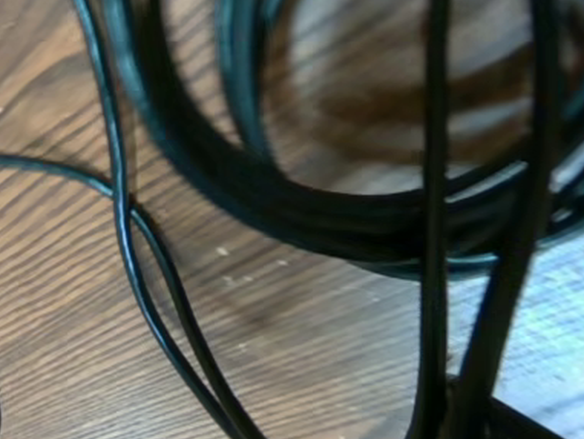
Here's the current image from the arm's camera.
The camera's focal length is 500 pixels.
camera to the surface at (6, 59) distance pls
Approximately 0.143 meters.

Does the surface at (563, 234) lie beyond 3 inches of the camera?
Yep.

